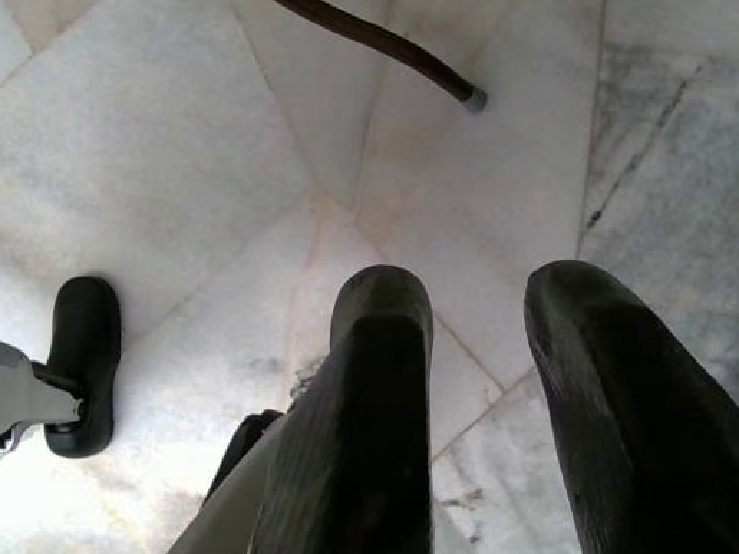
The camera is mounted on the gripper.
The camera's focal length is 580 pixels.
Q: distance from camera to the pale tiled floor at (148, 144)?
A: ~658 mm
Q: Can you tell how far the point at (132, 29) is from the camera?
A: ~656 mm
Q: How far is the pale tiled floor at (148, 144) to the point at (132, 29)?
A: ~131 mm
